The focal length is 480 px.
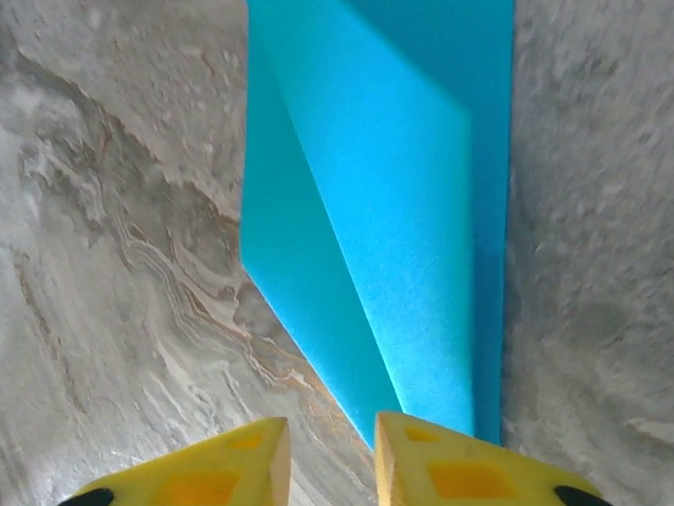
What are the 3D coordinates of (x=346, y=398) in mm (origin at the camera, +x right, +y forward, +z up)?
(3, 156, -48)

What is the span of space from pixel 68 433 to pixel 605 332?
273 mm

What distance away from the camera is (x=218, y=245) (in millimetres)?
191

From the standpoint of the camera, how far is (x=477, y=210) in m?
0.13

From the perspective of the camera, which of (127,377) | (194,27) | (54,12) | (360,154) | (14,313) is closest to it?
(360,154)

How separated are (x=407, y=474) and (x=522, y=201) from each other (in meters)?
0.08

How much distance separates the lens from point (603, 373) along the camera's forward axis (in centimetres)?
11.6

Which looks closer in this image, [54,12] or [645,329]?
[645,329]

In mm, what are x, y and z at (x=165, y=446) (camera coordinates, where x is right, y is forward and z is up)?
(-78, 213, -88)

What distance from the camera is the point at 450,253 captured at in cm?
12.4

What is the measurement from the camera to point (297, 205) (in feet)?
0.55

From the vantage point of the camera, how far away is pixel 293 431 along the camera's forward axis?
17.1 centimetres

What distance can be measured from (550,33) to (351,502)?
0.15 m

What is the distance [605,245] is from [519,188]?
0.03 metres

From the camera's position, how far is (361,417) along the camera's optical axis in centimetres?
15.3

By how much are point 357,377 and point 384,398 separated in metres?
0.01

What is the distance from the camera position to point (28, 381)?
11.35 inches

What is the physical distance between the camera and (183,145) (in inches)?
7.97

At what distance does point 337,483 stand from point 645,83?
0.481 feet

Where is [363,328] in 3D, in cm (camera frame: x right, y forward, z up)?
(0.8, 15.2, -2.4)

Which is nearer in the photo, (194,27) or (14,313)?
(194,27)

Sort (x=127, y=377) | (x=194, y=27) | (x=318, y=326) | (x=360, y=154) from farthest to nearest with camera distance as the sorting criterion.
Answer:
1. (x=127, y=377)
2. (x=194, y=27)
3. (x=318, y=326)
4. (x=360, y=154)
